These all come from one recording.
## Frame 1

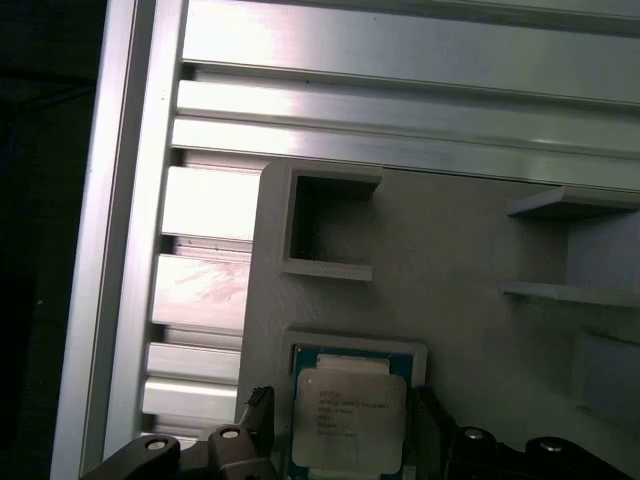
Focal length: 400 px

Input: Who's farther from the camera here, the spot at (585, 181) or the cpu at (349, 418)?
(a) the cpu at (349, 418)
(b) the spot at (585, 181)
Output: (b) the spot at (585, 181)
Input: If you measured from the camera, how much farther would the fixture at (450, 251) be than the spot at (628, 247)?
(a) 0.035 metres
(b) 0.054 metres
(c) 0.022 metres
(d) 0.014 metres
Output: (a) 0.035 metres
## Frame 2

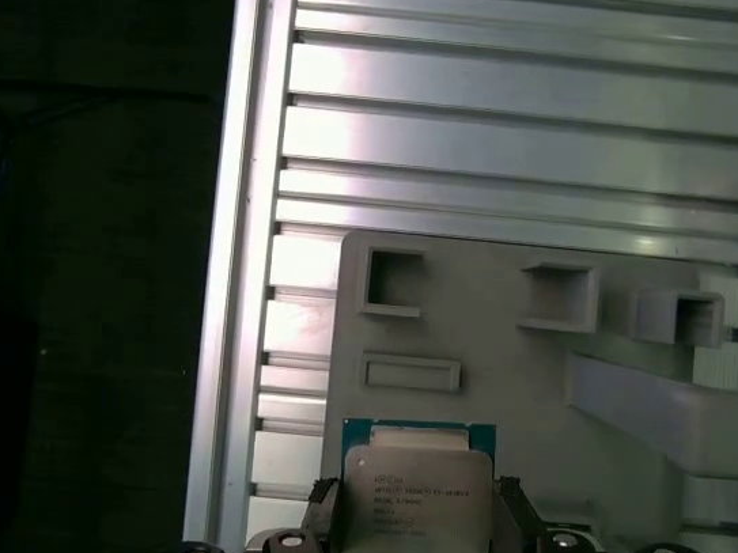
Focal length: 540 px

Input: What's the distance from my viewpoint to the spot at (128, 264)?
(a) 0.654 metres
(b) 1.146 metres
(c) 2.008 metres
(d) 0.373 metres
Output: (b) 1.146 metres
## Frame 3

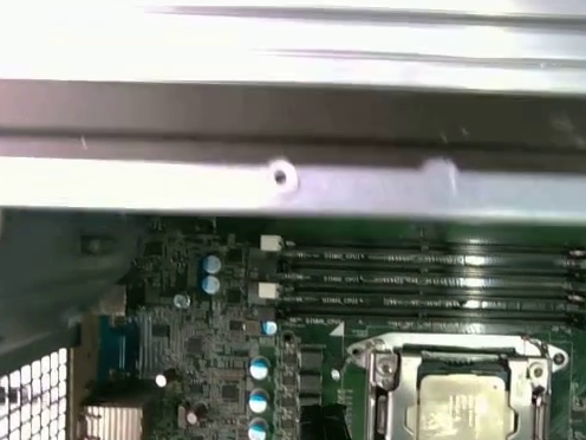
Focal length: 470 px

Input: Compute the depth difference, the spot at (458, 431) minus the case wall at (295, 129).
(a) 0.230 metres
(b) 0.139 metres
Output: (b) 0.139 metres
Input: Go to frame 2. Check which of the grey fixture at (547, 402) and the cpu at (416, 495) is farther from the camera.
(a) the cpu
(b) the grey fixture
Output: (b) the grey fixture
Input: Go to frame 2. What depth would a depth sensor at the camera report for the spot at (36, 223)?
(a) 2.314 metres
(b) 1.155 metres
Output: (b) 1.155 metres
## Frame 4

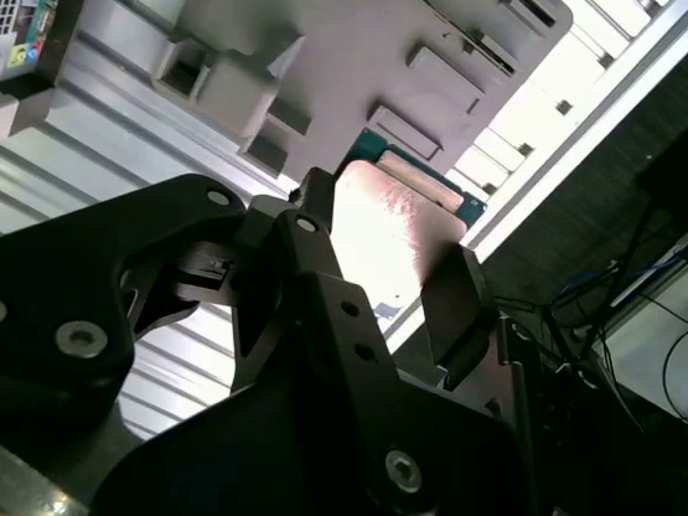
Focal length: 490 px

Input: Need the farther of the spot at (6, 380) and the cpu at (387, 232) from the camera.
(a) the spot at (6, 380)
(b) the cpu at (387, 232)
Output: (b) the cpu at (387, 232)
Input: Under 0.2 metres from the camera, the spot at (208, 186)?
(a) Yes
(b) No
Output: (a) Yes
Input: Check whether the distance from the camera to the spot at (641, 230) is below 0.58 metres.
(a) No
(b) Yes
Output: (a) No
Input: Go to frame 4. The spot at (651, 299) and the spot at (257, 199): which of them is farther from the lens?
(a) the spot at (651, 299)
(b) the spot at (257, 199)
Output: (a) the spot at (651, 299)
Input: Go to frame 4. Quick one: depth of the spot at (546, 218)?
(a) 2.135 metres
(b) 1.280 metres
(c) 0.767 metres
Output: (b) 1.280 metres
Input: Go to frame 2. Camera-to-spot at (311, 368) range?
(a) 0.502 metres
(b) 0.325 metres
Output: (b) 0.325 metres
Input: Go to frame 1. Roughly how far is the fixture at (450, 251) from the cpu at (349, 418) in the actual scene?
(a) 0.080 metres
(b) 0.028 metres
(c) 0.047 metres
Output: (a) 0.080 metres
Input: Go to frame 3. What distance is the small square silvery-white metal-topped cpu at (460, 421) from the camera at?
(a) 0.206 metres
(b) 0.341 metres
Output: (a) 0.206 metres
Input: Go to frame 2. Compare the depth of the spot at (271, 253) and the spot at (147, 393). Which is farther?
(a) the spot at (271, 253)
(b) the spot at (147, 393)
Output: (b) the spot at (147, 393)
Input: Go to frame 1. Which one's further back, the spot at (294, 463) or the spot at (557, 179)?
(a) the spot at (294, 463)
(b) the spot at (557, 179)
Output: (b) the spot at (557, 179)
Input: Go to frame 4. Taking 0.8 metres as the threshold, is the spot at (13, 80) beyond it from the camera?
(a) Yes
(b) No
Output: (b) No
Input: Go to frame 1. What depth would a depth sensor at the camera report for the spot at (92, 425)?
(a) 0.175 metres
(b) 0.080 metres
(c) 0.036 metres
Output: (a) 0.175 metres
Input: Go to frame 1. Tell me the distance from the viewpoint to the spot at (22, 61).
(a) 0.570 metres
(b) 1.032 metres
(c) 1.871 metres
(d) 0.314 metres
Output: (b) 1.032 metres
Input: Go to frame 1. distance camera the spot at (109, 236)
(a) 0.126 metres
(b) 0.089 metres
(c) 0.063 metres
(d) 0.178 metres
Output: (d) 0.178 metres
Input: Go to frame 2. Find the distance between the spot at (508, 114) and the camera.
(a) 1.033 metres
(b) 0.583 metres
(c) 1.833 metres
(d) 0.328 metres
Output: (d) 0.328 metres
